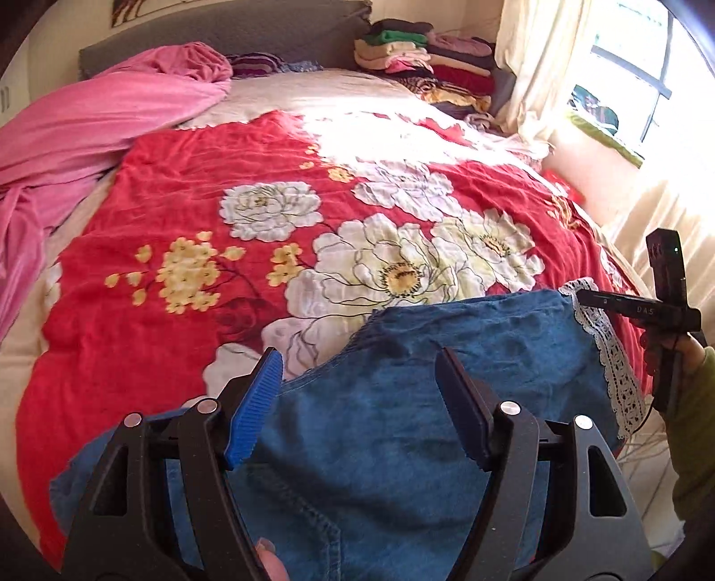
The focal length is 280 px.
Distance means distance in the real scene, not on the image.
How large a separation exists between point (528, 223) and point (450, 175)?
0.467 ft

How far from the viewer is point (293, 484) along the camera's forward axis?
11.4cm

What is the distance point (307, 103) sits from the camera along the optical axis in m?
0.68

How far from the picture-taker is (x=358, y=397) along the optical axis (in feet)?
0.50

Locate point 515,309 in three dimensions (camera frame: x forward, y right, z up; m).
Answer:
(0.220, 0.143, -0.022)

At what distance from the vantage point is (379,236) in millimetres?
273

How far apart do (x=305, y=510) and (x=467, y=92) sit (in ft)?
6.63

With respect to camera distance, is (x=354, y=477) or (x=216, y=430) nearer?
(x=216, y=430)

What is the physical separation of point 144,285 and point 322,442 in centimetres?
20.4

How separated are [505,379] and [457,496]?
0.09 m

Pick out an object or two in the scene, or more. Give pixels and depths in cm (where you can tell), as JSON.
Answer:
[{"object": "white lace hem", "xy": [615, 371]}, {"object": "pink sheet", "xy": [90, 130]}, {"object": "red floral blanket", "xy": [188, 188], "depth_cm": 30.9}, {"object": "curtain", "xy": [532, 67]}]

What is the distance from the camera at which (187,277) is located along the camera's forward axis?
0.692ft

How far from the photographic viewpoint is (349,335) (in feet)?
0.65

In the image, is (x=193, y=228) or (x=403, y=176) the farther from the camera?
(x=403, y=176)

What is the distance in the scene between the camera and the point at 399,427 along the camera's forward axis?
14.7 centimetres

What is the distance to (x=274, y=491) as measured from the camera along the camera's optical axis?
11.0cm

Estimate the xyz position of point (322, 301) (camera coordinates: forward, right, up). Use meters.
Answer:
(0.214, -0.027, -0.013)

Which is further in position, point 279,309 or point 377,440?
point 279,309
